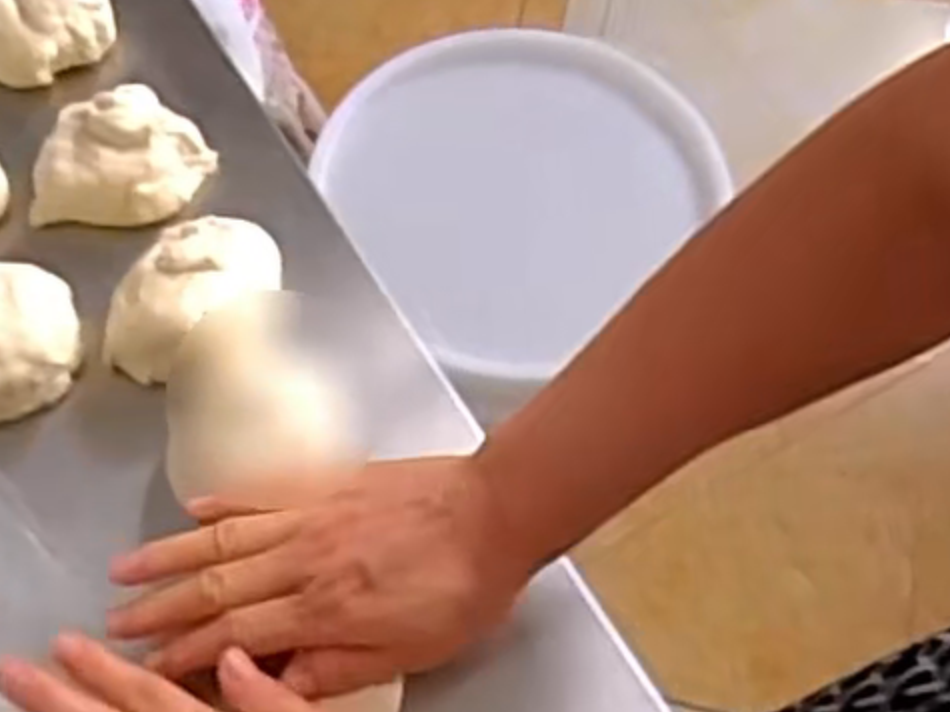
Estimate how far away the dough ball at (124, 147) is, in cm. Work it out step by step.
Edge pixels: (33, 166), (218, 166)
Real size ≈ 9.2 cm
Apparent size = 218 - 33 = 185 px
Focal length ≈ 1310 px
Distance from the camera = focal length × real size / apparent size = 1310 × 9.2 / 185 = 65.1 cm
